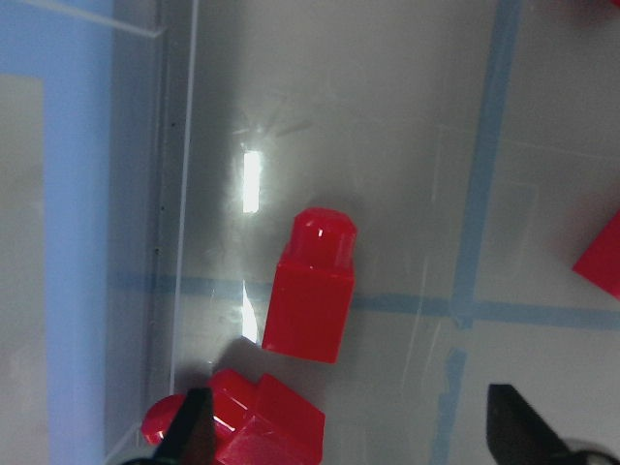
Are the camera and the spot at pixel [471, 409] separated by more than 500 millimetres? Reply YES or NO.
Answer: NO
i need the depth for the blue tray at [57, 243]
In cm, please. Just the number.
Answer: 15.0
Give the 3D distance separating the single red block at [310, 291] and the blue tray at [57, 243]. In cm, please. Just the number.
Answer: 9.0
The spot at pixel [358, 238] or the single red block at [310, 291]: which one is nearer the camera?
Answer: single red block at [310, 291]
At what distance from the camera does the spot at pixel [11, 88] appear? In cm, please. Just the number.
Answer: 12.0
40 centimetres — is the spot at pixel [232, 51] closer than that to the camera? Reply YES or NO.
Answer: YES
